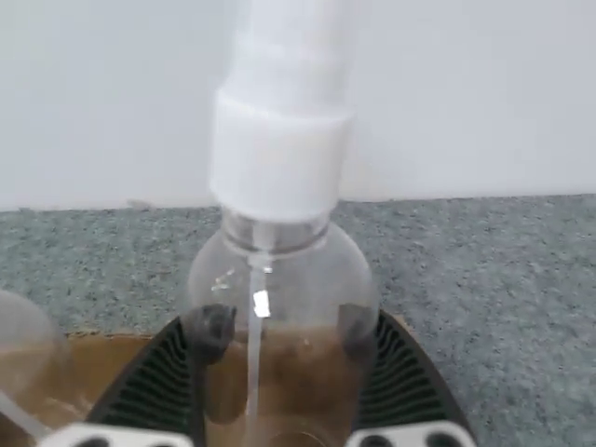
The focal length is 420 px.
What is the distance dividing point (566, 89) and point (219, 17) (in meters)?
0.221

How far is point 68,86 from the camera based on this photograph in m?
0.247

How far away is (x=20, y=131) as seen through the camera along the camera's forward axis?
0.264 meters

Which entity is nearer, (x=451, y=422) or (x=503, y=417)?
(x=451, y=422)

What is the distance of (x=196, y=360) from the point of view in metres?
0.105

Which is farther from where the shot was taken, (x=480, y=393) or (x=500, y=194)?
(x=500, y=194)

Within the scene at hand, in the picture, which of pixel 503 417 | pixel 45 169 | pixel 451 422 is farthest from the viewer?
pixel 45 169

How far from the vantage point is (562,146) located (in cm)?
30.1

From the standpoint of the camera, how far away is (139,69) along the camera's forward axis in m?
0.244

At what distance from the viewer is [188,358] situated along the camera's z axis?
104mm

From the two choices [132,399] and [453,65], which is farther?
[453,65]

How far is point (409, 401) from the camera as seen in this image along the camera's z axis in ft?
0.288

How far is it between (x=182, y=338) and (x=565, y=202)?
0.318 metres

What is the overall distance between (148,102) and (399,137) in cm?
16.0

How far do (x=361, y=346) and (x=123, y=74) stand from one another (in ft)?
0.714

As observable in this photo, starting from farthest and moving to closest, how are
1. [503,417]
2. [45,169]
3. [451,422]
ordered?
1. [45,169]
2. [503,417]
3. [451,422]

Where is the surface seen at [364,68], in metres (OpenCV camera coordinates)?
(0.035, -0.092, 0.248)

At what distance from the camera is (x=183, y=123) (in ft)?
0.869

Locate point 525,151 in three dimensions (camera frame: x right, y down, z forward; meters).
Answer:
(0.158, -0.052, 0.302)

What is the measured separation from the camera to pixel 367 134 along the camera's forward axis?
0.277 metres

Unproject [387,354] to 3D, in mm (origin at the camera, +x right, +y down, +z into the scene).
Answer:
(20, 32, 103)

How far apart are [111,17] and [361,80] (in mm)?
143

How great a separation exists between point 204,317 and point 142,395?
0.024 meters
